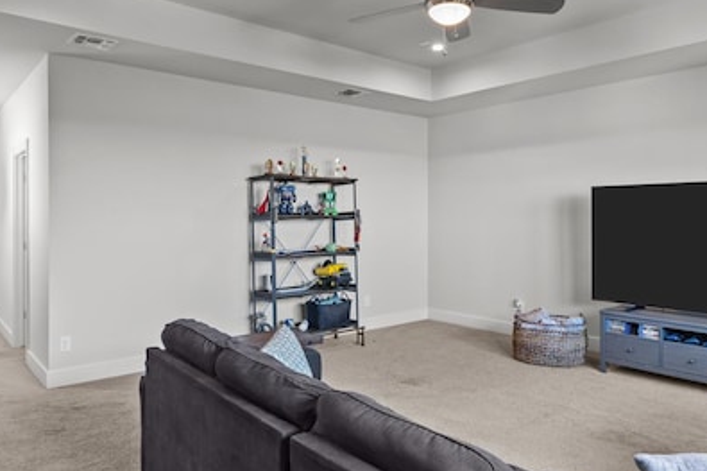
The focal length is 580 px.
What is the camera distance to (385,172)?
6.69m

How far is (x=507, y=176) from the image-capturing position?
6.15m

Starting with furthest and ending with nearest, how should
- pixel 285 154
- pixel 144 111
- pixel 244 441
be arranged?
pixel 285 154
pixel 144 111
pixel 244 441

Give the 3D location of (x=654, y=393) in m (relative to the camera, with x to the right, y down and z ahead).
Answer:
(2.17, 1.13, 4.20)

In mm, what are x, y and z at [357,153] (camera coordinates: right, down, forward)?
(43, -919, 6423)

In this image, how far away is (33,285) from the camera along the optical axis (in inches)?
193

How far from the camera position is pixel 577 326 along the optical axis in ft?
16.2

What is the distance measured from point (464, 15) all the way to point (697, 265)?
2.80m

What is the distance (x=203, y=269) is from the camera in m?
5.24

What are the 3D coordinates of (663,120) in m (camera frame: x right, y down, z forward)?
(2.67, -0.99, 4.94)

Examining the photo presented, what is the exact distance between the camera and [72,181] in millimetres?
4519

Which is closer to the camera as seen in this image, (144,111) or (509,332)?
(144,111)

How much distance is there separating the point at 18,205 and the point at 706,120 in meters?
6.27

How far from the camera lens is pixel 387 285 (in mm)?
6717

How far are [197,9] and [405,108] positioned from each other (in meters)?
2.75

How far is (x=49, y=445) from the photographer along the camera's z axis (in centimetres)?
331

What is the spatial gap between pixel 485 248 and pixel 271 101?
9.12ft

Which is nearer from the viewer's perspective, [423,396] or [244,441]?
[244,441]

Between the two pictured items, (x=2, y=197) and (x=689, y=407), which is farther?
(x=2, y=197)

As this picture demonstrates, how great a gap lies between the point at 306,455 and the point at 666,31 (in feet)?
13.9

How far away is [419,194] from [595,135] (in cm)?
222

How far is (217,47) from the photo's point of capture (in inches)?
178

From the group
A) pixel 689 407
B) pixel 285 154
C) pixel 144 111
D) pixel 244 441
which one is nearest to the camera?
pixel 244 441
